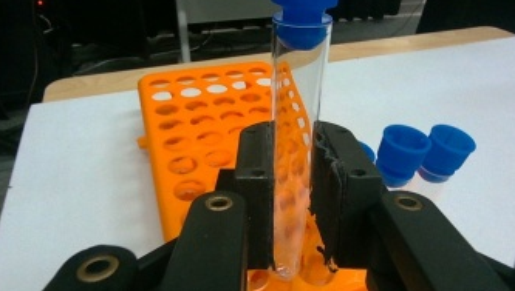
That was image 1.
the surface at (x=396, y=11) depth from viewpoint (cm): 255.3
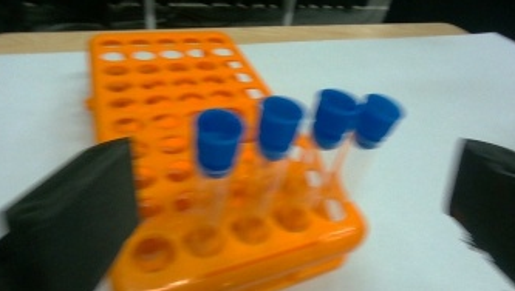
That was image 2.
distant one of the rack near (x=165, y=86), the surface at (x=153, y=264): rack near (x=165, y=86)
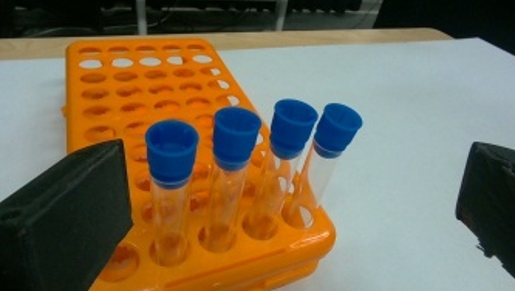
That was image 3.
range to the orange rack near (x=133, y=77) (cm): 26.4
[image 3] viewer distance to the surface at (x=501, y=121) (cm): 40.0
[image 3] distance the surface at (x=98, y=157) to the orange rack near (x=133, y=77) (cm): 20.8
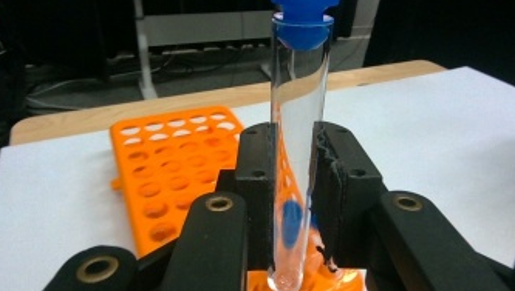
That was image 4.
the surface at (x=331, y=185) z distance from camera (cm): 8.0
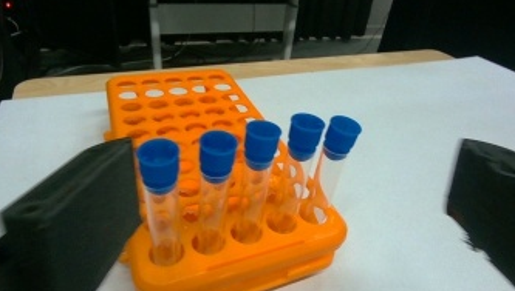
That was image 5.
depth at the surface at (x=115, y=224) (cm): 7.5
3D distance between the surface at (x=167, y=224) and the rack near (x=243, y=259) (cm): 5.0
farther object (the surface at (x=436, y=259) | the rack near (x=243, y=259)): surface at (x=436, y=259)
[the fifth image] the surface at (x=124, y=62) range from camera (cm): 194.4
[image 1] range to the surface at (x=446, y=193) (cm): 26.4
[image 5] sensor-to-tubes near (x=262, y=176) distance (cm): 16.0
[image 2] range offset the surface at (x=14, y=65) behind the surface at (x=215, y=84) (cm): 5.3
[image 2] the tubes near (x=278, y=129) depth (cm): 11.1
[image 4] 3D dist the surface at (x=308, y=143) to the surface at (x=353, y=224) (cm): 2.2
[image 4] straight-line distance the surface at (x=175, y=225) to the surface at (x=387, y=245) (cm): 19.0
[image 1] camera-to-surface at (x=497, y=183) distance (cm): 27.4
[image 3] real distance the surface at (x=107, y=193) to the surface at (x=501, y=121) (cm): 46.4
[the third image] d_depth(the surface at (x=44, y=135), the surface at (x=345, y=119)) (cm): 13.0
